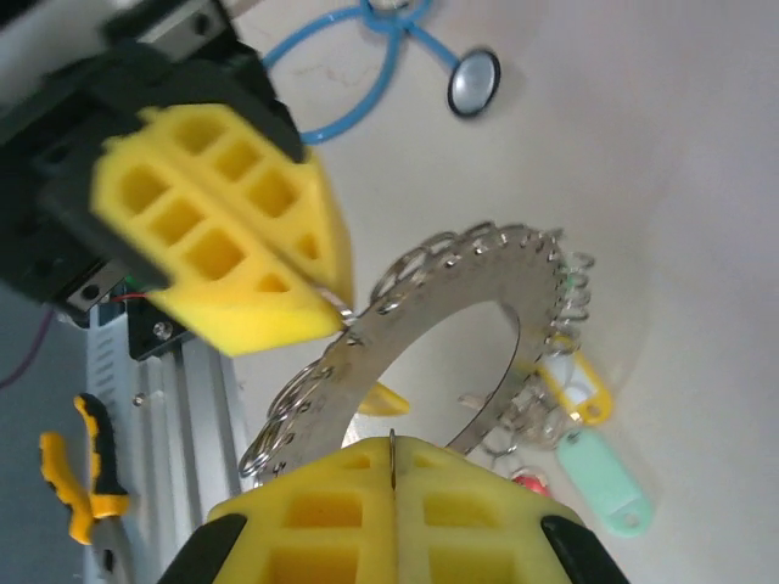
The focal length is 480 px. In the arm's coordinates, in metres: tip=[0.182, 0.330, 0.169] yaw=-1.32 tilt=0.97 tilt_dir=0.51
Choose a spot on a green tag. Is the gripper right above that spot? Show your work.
Green tag: at (610, 489)
Spot straight below the gripper: (507, 501)
Offset right in the picture ≈ 0.045 m
Offset up in the picture ≈ 0.004 m
Picture right, in the arm's axes = (cos(yaw), sin(yaw)) = (cos(-1.32), sin(-1.32)) = (0.248, -0.969)
Picture up, in the arm's axes = (-sin(yaw), cos(yaw)) = (0.969, 0.248)
Move = offset right * picture right + offset up * picture up = 0.045 * (0.248, -0.969) + 0.004 * (0.969, 0.248) = (0.015, -0.043) m
New position = tip + move = (0.182, 0.330) + (0.015, -0.043) = (0.197, 0.287) m
Distance to move = sqrt(0.015^2 + (-0.043)^2) = 0.046 m
Lined up (within 0.02 m)? 0.046 >= 0.02, so no
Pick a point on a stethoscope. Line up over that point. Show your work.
Stethoscope: at (475, 79)
Spot straight below the gripper: (507, 501)
Offset right in the picture ≈ 0.008 m (measured parallel to the ground, though from here the point appears left of the landing spot)
Offset up in the picture ≈ 0.260 m
Picture right, in the arm's axes = (cos(yaw), sin(yaw)) = (cos(-1.32), sin(-1.32)) = (0.248, -0.969)
Picture up, in the arm's axes = (-sin(yaw), cos(yaw)) = (0.969, 0.248)
Move = offset right * picture right + offset up * picture up = 0.008 * (0.248, -0.969) + 0.260 * (0.969, 0.248) = (0.254, 0.057) m
New position = tip + move = (0.182, 0.330) + (0.254, 0.057) = (0.436, 0.387) m
Distance to move = sqrt(0.254^2 + 0.057^2) = 0.260 m
Lined up before the move (within 0.02 m)? 0.260 >= 0.02, so no
